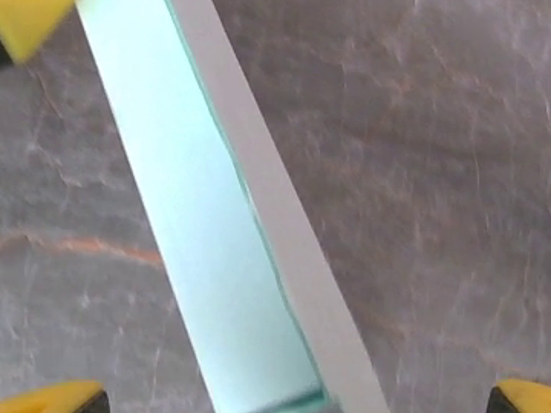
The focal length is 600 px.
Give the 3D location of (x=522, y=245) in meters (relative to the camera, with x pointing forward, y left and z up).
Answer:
(0.274, -0.115, -0.018)

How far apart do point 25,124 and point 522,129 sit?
24.2cm

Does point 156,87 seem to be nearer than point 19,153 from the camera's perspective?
Yes

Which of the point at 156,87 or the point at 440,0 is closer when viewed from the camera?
the point at 156,87

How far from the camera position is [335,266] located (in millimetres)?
274

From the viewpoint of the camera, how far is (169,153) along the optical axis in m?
0.183

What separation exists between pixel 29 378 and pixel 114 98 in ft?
0.496

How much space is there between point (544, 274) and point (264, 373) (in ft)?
0.561

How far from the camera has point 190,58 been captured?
0.588 feet

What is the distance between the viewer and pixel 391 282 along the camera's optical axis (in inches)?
10.78

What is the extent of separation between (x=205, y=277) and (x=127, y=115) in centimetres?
5.8

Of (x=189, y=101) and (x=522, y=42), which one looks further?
(x=522, y=42)

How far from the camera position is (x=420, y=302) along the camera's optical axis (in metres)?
0.272

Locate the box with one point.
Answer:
(198, 217)

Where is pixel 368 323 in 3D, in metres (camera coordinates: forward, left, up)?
(0.271, -0.042, -0.053)

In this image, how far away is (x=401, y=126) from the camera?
0.938ft

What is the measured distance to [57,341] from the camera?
27.5 centimetres

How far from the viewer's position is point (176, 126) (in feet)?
0.607
